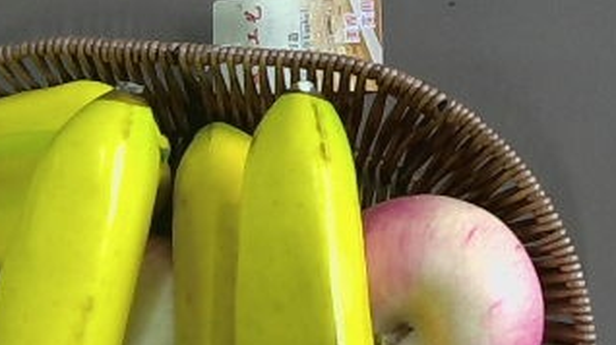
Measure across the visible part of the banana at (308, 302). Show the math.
True span ≈ 4.0 cm
Endpoints: (235, 308), (367, 298)
Span in pixels = √((367 - 235)² + (308 - 298)²) = 132 px
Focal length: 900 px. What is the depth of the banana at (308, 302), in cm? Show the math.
Distance = focal length · true span / span in pixels = 900 · 4.0 / 132 = 27.3 cm
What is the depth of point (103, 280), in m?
0.277
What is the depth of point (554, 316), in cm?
33.5
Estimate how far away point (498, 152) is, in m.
0.335
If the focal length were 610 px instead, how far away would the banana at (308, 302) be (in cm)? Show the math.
Distance = focal length · true span / span in pixels = 610 · 4.0 / 132 = 18.5 cm
